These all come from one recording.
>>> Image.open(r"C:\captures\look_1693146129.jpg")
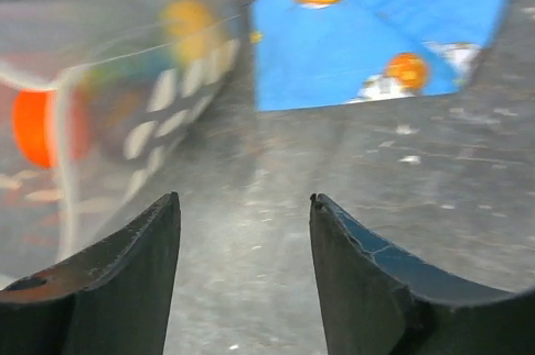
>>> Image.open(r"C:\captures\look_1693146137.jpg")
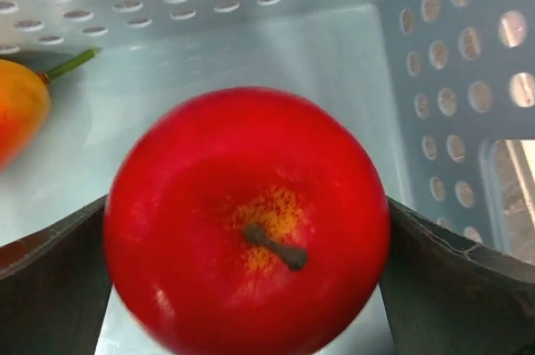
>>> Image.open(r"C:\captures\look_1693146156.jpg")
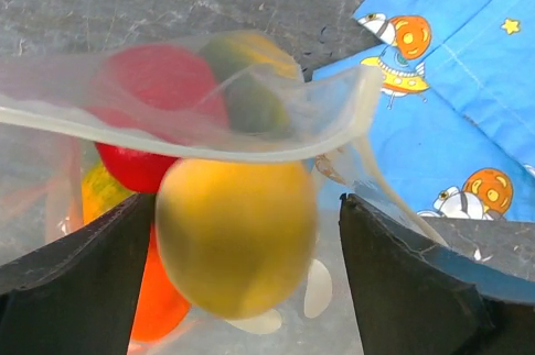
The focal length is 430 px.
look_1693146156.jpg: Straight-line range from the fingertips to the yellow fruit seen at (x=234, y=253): 2 cm.
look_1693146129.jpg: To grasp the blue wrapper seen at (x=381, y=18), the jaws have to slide right.
